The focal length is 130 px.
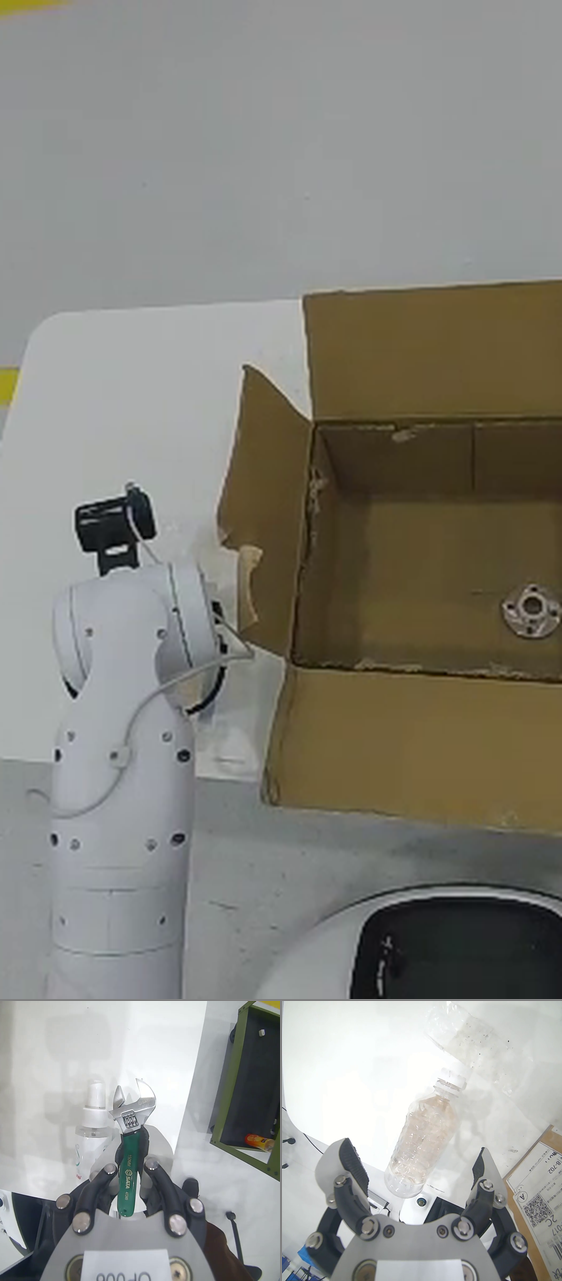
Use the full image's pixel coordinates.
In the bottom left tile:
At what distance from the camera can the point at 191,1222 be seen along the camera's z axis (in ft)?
0.213

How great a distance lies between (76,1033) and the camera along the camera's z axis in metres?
0.125

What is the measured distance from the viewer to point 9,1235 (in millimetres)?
580

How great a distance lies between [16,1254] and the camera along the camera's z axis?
1.095 m

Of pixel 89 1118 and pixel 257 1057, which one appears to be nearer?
pixel 89 1118

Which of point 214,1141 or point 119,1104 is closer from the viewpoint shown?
point 119,1104

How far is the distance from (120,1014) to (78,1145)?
14.4cm

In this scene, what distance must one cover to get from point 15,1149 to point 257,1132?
934 mm

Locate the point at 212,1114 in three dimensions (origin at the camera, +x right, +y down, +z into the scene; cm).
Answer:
(41.7, -15.6, 75.3)

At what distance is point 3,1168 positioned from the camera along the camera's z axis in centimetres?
17.2

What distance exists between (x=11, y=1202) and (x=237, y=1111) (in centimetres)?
113.0

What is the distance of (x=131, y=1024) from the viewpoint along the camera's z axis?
0.124 metres

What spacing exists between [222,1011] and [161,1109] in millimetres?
896

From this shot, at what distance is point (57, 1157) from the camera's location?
0.548 feet

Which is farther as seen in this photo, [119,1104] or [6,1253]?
[6,1253]

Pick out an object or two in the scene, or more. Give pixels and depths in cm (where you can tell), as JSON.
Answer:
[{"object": "green adjustable wrench", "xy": [129, 1159]}, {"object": "spray bottle", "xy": [92, 1128], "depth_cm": 12.8}]

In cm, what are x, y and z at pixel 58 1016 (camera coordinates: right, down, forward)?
(-8.9, -13.7, 12.0)

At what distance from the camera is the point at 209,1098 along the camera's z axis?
731 millimetres
